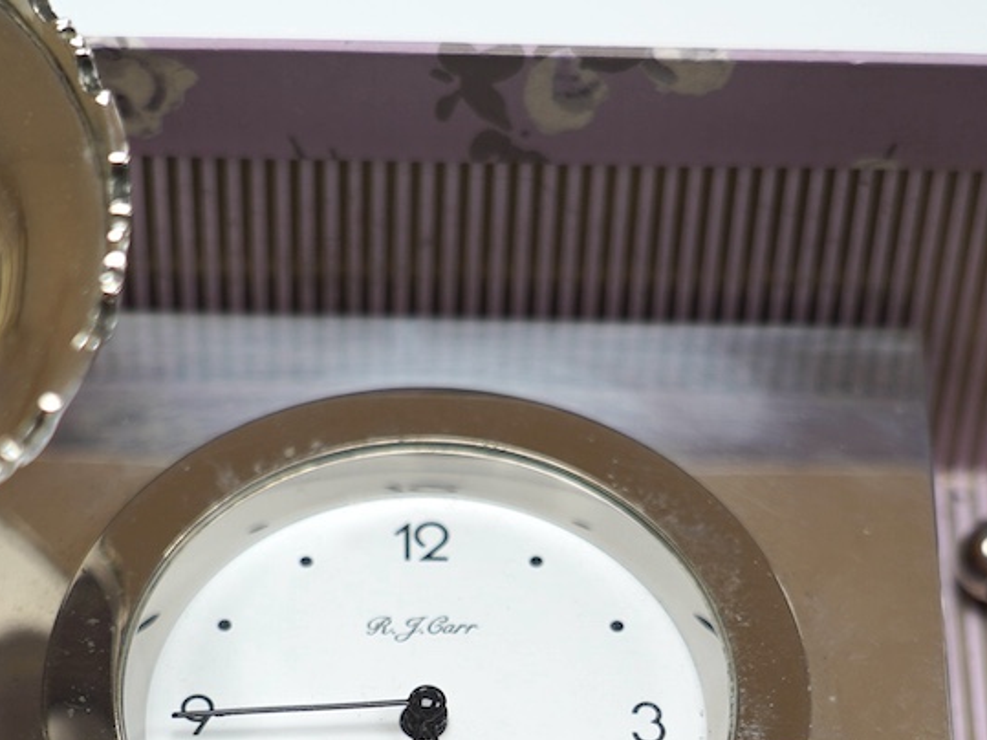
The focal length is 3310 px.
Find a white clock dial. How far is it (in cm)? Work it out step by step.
Position in the image: (425, 717)
Endpoints: (48, 700), (802, 731)
Size in the image = sqrt((802 - 48)^2 + (731 - 700)^2) = 755 px
Physical size: about 8.8 cm
Depth = focal length * physical size / size in the image = 3310 * 8.8 / 755 = 38.6 cm
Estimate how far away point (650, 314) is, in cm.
43.1
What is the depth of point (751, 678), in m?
0.38
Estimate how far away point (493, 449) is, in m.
0.40
